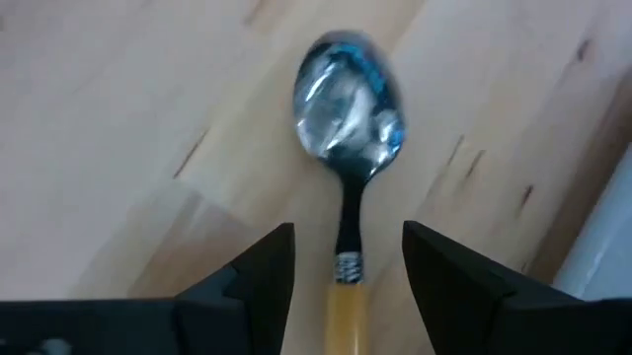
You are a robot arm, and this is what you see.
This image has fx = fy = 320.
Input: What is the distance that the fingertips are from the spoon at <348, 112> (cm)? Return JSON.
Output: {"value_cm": 4.2}
